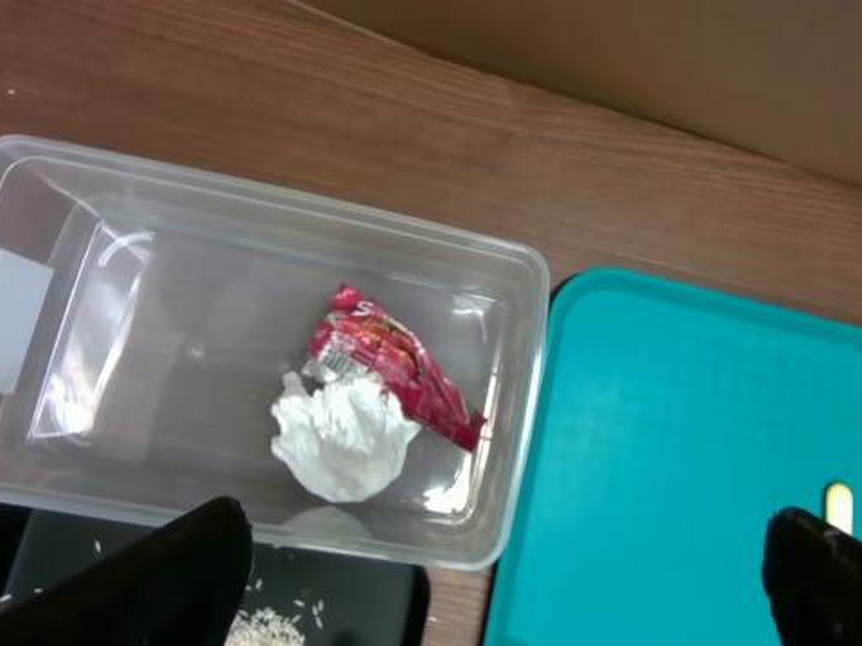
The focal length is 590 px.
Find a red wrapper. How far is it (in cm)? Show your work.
Position in the image: (361, 341)
Opposite edges: (318, 325), (463, 397)
Span in pixels = √((463 - 318)² + (397 - 325)²) = 162 px
True span ≈ 11.0 cm
Distance = focal length × true span / span in pixels = 590 × 11.0 / 162 = 40.1 cm
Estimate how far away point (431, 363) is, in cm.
39.8
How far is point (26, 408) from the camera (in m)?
0.363
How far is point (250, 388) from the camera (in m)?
0.400
